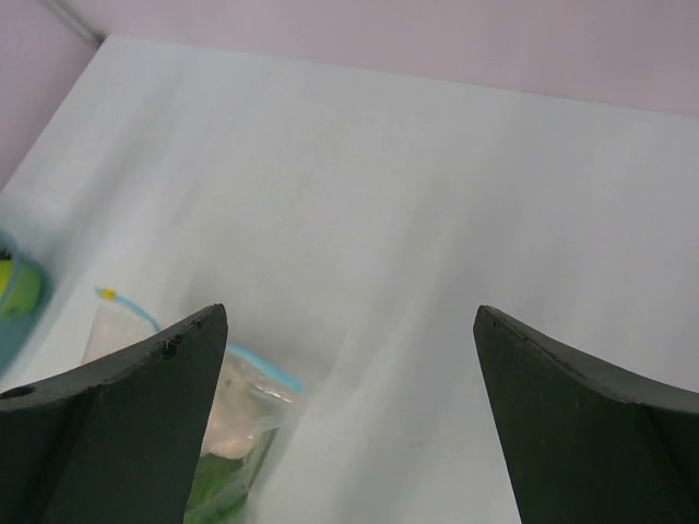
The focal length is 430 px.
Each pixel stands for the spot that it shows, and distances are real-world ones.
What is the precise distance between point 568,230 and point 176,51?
69.9 centimetres

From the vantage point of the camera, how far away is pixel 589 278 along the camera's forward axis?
39.9cm

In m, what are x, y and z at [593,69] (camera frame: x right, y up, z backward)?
(0.231, 0.185, -0.408)

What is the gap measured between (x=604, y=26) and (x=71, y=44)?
35.86 inches

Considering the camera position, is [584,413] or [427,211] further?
[427,211]

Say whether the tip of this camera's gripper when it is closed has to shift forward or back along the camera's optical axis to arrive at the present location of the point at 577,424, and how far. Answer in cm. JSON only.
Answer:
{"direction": "back", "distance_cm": 6.7}

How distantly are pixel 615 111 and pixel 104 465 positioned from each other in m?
0.518

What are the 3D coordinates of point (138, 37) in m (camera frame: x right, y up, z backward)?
(-0.390, 0.406, -0.769)

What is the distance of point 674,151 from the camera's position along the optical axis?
409 millimetres

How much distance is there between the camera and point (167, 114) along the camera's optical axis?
690 mm

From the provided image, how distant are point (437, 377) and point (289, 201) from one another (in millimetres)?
282

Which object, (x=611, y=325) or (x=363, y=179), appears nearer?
(x=611, y=325)

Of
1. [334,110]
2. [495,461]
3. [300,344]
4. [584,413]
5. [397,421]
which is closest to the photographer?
[584,413]

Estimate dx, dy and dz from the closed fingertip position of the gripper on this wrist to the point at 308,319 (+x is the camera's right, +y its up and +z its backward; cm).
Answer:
(-5.0, -4.7, -33.5)

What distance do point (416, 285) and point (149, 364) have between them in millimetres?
378

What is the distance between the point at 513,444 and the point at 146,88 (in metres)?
0.816

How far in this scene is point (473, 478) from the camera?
374 mm

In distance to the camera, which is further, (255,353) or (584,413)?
(255,353)

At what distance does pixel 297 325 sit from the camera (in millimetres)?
486

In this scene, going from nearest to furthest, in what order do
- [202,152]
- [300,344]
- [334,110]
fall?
1. [300,344]
2. [334,110]
3. [202,152]

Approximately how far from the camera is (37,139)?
79.5 cm

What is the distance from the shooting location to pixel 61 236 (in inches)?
26.52

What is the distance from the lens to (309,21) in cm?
52.0

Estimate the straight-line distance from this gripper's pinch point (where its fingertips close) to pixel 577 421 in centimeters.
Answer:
8.2

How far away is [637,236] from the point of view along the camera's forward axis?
0.397 m

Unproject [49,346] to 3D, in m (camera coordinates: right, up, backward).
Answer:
(-0.431, -0.120, -0.599)

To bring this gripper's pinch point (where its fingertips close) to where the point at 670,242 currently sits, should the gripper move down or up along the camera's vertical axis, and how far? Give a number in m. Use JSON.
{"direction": "up", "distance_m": 0.034}
